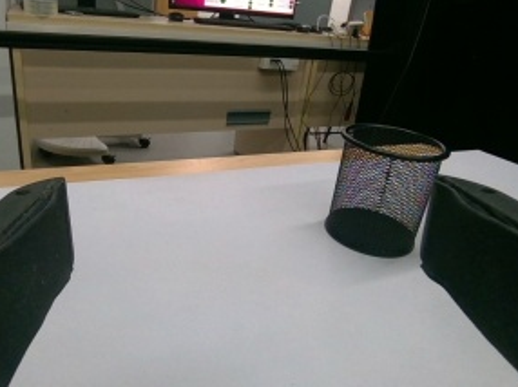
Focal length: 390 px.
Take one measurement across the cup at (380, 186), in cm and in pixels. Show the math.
Physical span ≈ 12.3 cm
Opposite edges: (360, 250), (400, 129)
Apparent span = √((400 − 360)² + (250 − 129)²) = 127 px
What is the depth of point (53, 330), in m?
0.24
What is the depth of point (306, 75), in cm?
169.7
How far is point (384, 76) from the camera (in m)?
1.49
